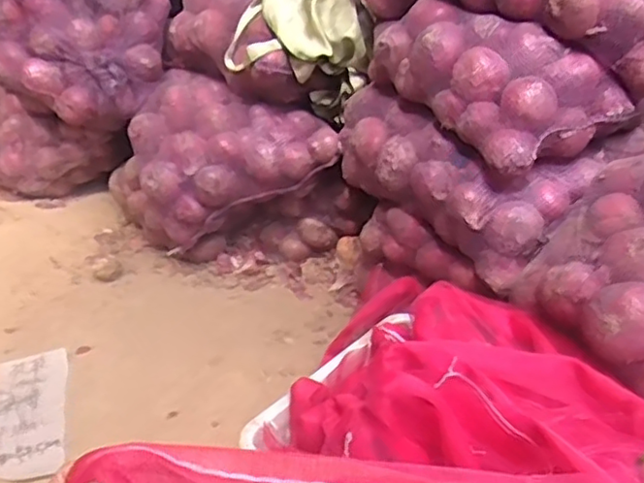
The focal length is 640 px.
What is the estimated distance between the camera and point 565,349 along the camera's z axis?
0.873 meters

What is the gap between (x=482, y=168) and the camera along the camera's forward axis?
1.036 meters

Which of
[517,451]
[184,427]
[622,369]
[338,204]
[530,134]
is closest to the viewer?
[517,451]

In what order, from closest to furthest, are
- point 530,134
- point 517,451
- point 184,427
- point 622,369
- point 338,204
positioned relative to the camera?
point 517,451 → point 622,369 → point 530,134 → point 184,427 → point 338,204

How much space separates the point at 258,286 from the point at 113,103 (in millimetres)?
519

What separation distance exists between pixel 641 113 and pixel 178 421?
38.45 inches

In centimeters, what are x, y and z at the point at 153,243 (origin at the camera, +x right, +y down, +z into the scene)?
(-40.7, 0.7, 161.4)

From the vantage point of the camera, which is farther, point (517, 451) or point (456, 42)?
point (456, 42)

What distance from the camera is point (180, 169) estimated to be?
1.399m

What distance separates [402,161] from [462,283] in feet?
0.822

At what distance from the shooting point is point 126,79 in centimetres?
146.5

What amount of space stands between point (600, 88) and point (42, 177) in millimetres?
1338

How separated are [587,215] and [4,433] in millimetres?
1043

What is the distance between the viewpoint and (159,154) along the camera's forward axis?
1.403m

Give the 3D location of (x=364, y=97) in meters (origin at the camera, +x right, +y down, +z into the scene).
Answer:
(0.089, -0.297, 1.316)

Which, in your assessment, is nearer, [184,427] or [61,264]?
[184,427]

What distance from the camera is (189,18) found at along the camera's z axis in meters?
1.502

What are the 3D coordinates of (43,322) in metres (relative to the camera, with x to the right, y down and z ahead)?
(-0.583, 0.172, 1.417)

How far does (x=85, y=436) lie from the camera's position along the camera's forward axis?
116.8cm

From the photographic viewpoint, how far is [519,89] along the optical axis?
3.095ft

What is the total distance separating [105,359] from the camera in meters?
1.323

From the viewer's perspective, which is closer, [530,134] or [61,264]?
[530,134]

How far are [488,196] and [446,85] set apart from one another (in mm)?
194
